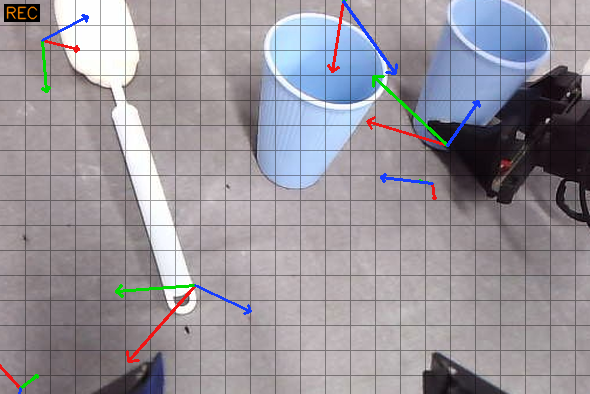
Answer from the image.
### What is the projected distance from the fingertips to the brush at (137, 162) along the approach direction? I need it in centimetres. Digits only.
26.6

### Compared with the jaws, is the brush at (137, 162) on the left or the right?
left

